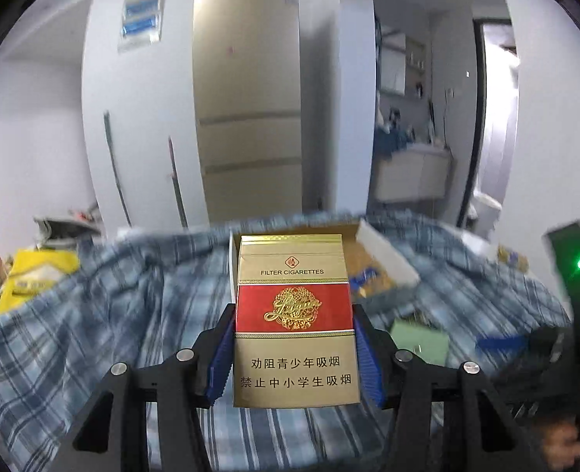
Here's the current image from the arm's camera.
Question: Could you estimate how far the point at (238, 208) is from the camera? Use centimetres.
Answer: Approximately 125.8 cm.

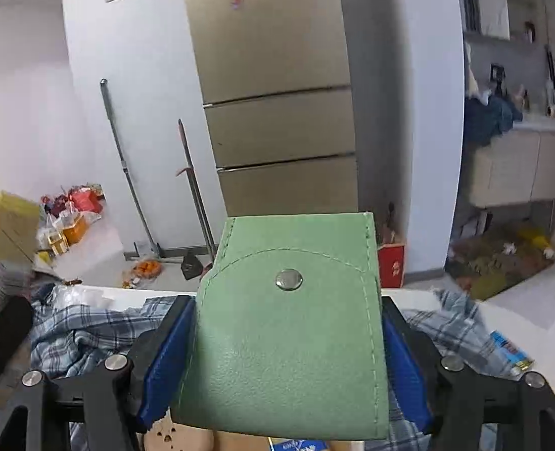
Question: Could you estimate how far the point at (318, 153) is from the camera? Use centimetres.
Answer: Approximately 110.7 cm.

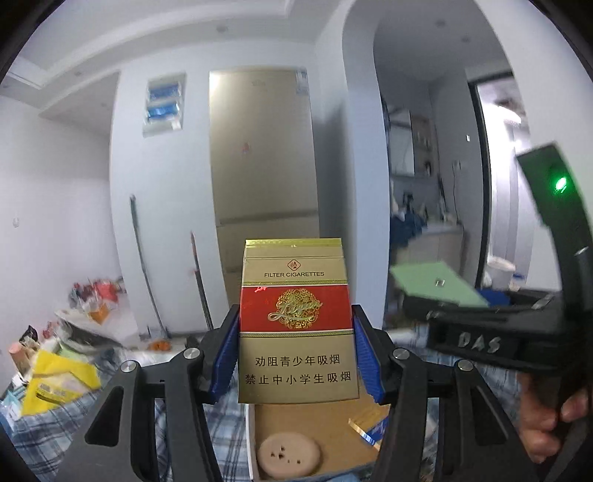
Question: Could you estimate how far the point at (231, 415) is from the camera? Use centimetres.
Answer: Approximately 29.5 cm.

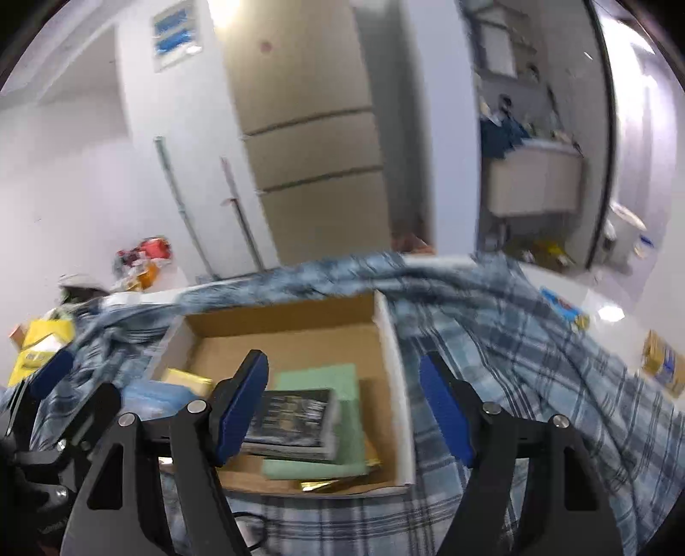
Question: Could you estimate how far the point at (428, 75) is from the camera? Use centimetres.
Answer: Approximately 79.3 cm.

